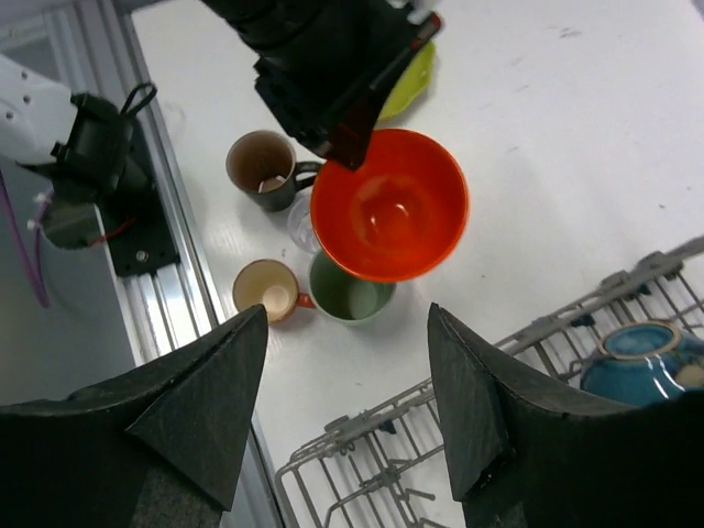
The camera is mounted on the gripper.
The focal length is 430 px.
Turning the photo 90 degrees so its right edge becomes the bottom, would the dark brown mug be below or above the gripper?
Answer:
above
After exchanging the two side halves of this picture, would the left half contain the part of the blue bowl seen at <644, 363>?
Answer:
yes
